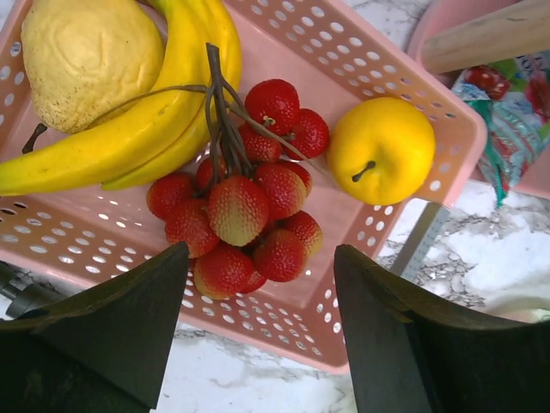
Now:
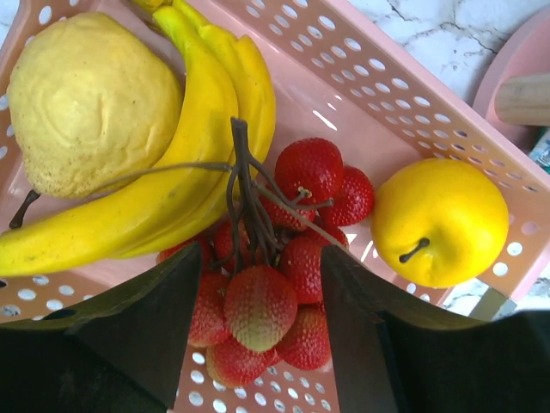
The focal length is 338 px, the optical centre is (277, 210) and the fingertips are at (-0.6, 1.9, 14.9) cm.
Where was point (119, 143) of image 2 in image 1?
[116, 75]
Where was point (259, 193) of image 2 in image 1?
[232, 114]
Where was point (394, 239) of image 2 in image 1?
[346, 163]
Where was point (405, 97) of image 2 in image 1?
[343, 41]
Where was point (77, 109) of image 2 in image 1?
[82, 43]
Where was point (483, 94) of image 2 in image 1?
[412, 51]
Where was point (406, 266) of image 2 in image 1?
[358, 184]
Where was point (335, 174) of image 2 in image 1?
[292, 102]
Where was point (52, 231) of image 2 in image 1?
[62, 147]
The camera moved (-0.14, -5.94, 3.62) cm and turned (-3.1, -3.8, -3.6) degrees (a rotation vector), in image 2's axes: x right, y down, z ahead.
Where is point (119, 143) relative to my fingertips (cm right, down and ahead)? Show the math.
Same point in image 1: (116, 75)
Lens distortion: small
With the camera's turn undone = (116, 75) rotated by (3.1, 3.8, 3.6) degrees = (148, 48)
Parallax in y = 48 − 143 = -95 px
Pixels from centre = 48 − 210 = -162 px
Depth = (focal length × move down − pixels from centre × move ahead) / parallax = (338 × (-5.94) − (-162) × 3.62) / (-95) = (-2007.72 − (-586.44)) / (-95) = -1421.28 / (-95) = 15.0 cm
Right of the camera = (x − centre x) × depth / focal length = (119 − 277) × 15.0 / 338 = -7.0 cm
Down from the camera = (y − centre y) × depth / focal length = (143 − 210) × 15.0 / 338 = -3.0 cm
From the fingertips = (right, down, depth) − fingertips = (-7.0, -3.0, 15.0) − (-0.6, 1.9, 14.9) = (-6.4, -4.9, 0.1) cm
Between the fingers? no
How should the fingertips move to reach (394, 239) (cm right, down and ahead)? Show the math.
Same point in image 1: (346, 163)
Lens distortion: small
With the camera's turn undone = (346, 163) rotated by (3.1, 3.8, 3.6) degrees = (374, 149)
Parallax in y = 149 − 239 = -90 px
Pixels from centre = 149 − 210 = -61 px
Depth = (focal length × move down − pixels from centre × move ahead) / parallax = (338 × (-5.94) − (-61) × 3.62) / (-90) = (-2007.72 − (-220.82)) / (-90) = -1786.9 / (-90) = 19.9 cm
Right of the camera = (x − centre x) × depth / focal length = (394 − 277) × 19.9 / 338 = 6.9 cm
Down from the camera = (y − centre y) × depth / focal length = (239 − 210) × 19.9 / 338 = 1.7 cm
From the fingertips = (right, down, depth) − fingertips = (6.9, 1.7, 19.9) − (-0.6, 1.9, 14.9) = (7.5, -0.2, 5.0) cm
Between the fingers? no
